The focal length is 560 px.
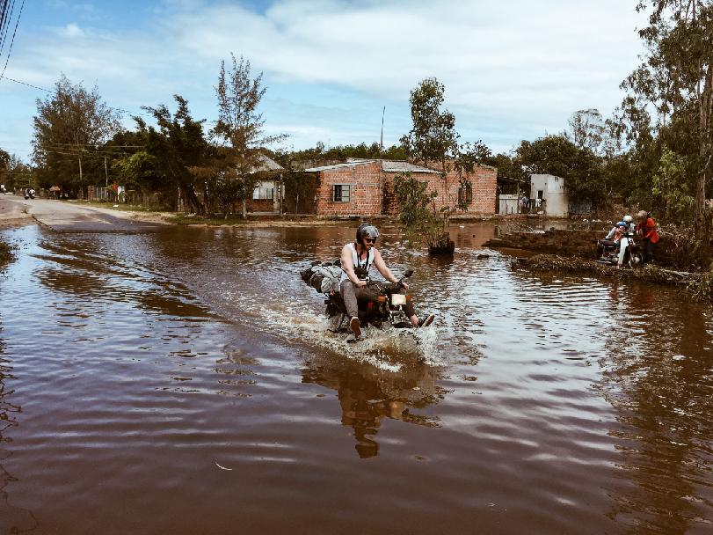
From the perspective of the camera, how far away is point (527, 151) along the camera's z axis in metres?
55.3

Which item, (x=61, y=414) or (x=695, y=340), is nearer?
(x=61, y=414)

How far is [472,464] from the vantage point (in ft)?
14.1

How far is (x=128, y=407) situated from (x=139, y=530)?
7.19 feet

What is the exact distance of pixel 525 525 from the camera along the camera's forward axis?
3.46m

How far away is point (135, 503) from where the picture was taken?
11.8ft

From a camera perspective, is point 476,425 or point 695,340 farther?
point 695,340

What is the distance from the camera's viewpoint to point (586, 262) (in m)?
16.5

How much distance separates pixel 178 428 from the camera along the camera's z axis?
15.8ft

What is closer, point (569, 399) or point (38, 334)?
point (569, 399)

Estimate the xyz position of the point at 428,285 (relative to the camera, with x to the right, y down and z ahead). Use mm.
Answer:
(1733, 433, 13484)

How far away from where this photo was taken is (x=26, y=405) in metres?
5.35

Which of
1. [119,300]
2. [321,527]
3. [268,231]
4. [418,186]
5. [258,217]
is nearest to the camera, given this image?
[321,527]

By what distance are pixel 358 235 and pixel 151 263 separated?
1100 cm

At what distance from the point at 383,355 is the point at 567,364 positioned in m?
2.33

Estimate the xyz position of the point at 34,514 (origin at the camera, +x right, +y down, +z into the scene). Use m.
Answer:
(-1.98, 1.52, 3.45)

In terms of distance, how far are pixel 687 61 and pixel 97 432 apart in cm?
2448

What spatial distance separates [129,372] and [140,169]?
47743mm

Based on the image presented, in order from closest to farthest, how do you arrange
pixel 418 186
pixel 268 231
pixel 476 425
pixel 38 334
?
pixel 476 425 → pixel 38 334 → pixel 418 186 → pixel 268 231

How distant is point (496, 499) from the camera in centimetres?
377

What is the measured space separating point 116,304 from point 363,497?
8.30 m

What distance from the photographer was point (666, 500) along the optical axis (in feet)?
12.5

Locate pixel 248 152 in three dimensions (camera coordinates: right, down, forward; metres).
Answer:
(-7.63, -8.10, 39.59)
